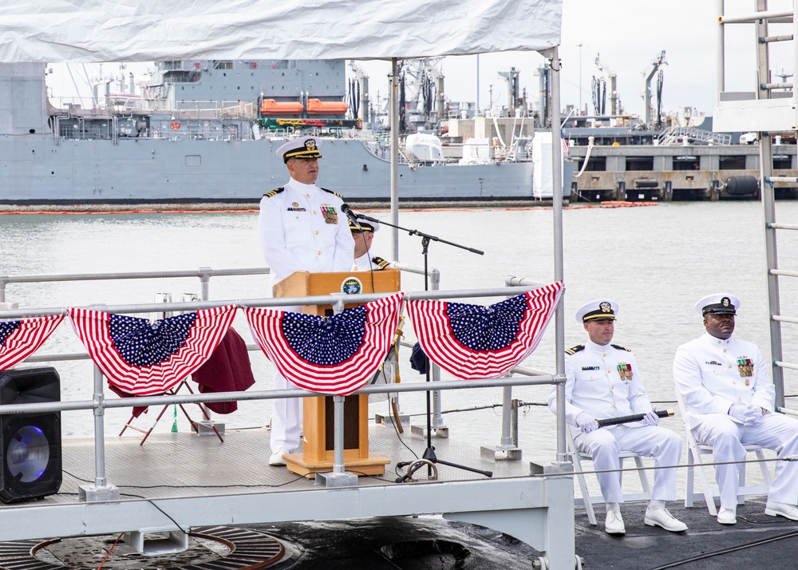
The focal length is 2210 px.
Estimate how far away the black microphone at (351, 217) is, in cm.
1071.9
